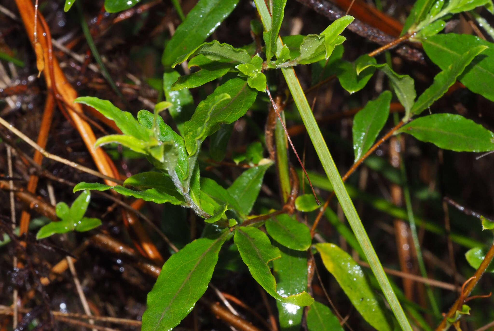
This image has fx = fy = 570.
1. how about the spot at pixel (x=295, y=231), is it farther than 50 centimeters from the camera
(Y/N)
N
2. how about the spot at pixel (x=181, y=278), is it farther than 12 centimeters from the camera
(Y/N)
Y
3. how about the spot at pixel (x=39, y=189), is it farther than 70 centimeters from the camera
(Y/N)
N
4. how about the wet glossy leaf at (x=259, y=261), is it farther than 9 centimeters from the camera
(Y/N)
Y
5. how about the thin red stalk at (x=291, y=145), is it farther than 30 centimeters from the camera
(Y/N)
N
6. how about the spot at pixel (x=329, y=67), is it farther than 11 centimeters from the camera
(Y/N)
Y
